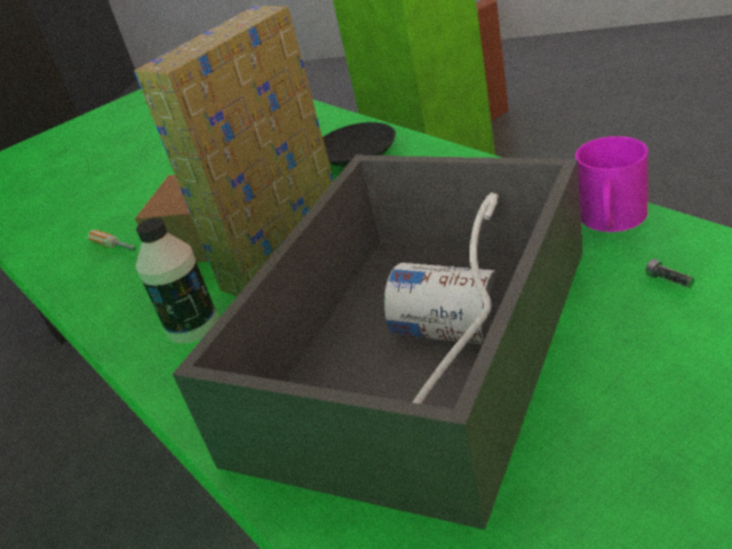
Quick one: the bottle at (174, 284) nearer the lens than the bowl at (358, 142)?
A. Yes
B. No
A
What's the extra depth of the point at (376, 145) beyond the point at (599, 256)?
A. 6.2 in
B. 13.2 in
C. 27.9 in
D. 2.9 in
B
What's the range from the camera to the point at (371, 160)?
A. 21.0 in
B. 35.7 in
B
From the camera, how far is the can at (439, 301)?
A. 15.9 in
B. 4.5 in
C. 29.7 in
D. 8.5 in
C
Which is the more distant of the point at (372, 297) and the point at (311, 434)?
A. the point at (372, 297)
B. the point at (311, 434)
A
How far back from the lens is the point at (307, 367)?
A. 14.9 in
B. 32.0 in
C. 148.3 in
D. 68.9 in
B
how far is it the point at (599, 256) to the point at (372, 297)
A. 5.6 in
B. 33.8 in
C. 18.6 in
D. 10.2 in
D
